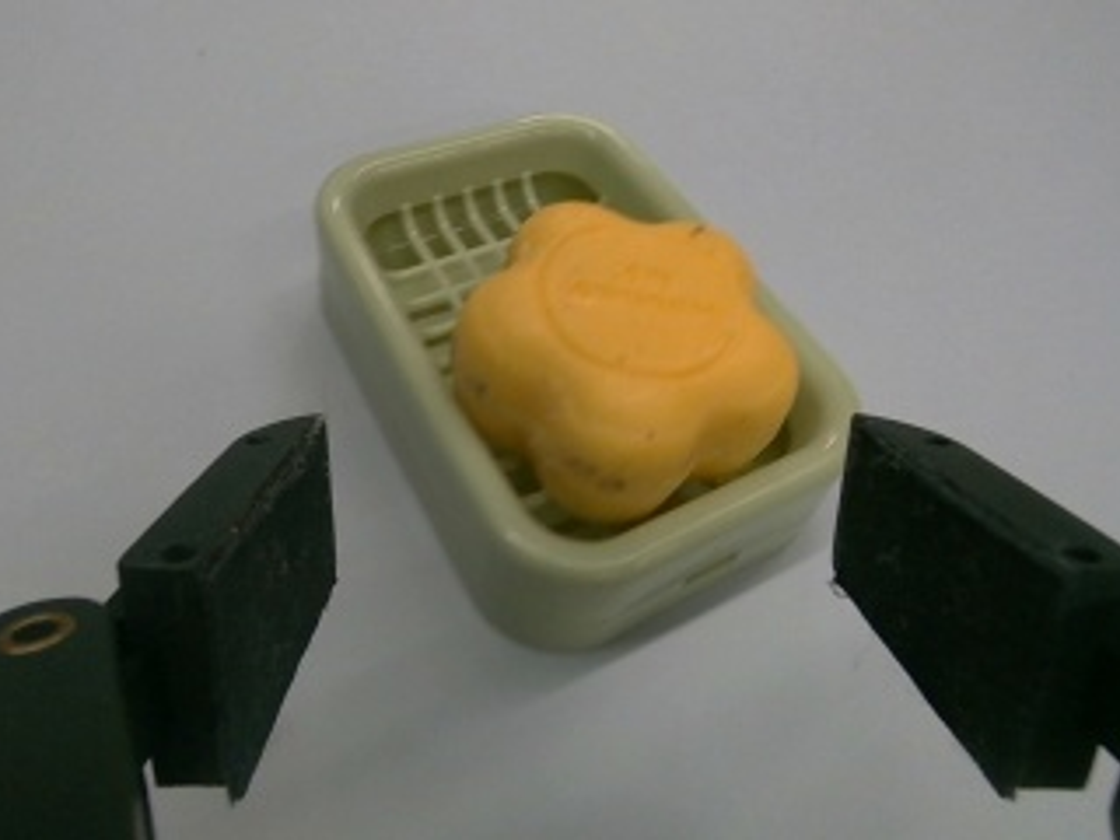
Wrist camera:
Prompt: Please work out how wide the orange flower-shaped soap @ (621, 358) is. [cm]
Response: 6.5 cm

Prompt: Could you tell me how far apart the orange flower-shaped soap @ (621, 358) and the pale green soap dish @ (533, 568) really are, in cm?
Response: 4.1 cm

